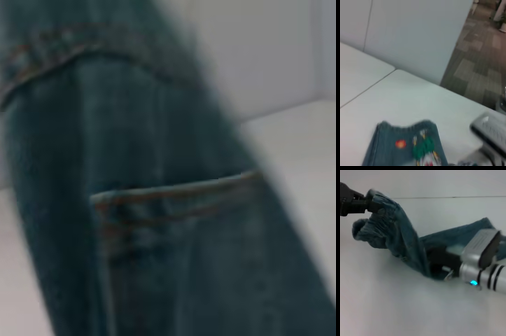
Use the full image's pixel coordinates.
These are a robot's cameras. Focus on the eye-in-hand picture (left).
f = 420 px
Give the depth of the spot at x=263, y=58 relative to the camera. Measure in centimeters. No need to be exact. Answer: Around 88 cm
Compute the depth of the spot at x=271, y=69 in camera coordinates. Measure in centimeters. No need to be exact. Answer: Around 91 cm
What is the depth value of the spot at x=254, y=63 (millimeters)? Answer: Around 873 mm
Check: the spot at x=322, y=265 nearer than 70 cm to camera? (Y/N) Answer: Y
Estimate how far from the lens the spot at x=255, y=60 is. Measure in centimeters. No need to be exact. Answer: Around 87 cm
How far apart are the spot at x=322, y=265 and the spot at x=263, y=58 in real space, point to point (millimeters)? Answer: Around 618 mm
